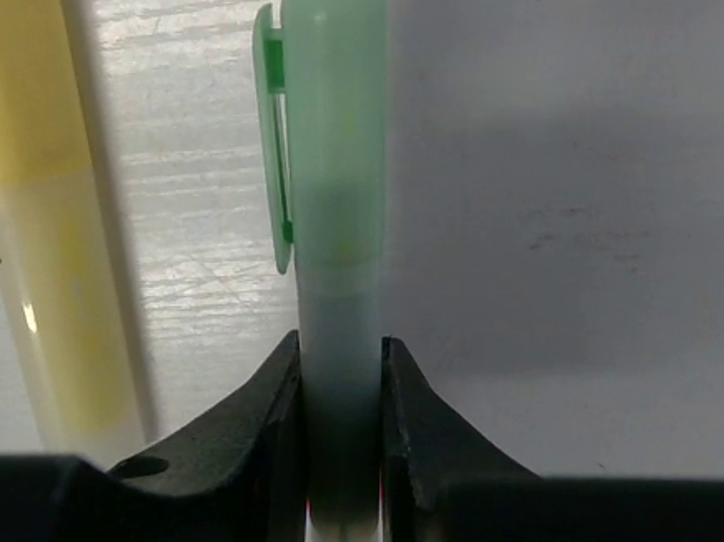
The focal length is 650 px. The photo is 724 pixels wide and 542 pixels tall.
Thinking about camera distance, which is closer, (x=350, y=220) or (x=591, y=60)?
(x=350, y=220)

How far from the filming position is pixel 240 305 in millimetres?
154

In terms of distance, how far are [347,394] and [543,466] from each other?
0.083 metres

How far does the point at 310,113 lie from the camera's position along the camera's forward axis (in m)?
0.086

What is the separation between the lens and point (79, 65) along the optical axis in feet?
0.441

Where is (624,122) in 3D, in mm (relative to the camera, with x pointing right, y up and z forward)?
(55, 31, 134)

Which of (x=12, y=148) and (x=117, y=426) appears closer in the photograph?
(x=12, y=148)

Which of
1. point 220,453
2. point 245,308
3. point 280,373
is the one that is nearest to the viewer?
point 220,453

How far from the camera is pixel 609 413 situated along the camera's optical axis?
16.0cm

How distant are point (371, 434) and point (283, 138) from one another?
5.3 centimetres

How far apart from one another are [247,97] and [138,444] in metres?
0.091

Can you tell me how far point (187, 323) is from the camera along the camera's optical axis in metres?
0.156

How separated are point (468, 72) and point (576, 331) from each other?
0.214 feet

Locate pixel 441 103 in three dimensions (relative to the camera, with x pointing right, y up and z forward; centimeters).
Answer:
(1.7, 3.5, 13.4)

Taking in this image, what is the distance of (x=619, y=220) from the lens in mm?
142

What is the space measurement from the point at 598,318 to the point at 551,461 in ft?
0.136

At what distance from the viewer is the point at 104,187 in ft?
0.471

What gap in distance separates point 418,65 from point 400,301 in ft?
0.173

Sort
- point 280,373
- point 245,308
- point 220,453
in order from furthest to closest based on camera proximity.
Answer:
point 245,308, point 280,373, point 220,453

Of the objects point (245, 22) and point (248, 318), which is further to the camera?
point (248, 318)

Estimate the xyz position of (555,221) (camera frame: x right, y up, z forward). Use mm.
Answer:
(43, 11, 143)

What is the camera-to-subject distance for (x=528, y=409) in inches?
6.34

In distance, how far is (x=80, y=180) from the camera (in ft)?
0.445
